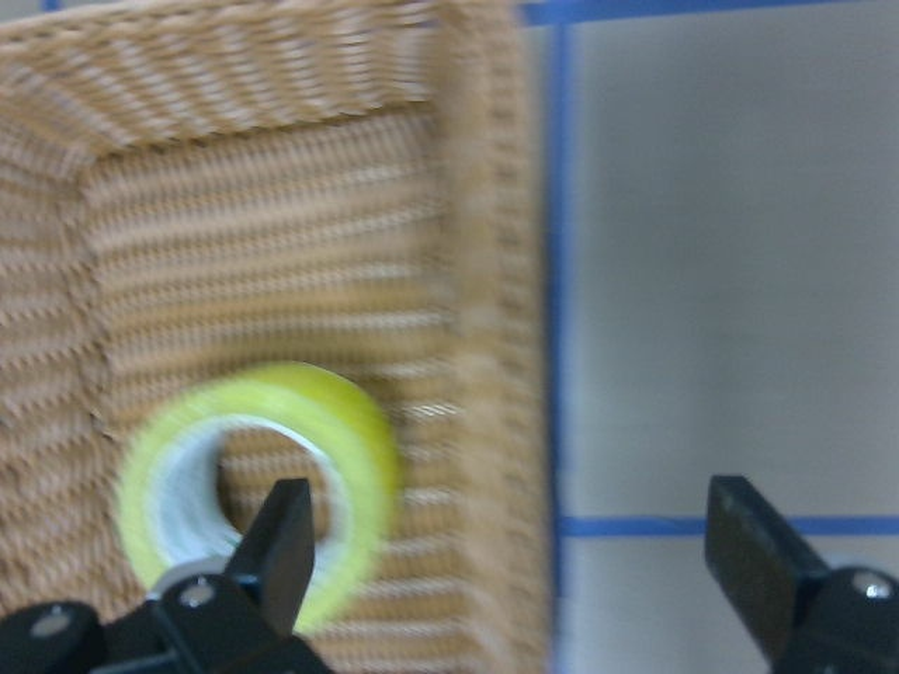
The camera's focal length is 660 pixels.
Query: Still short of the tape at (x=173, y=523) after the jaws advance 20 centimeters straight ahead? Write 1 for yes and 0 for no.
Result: 0
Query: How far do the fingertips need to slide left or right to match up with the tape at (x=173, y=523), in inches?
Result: About 5 inches left, I think.
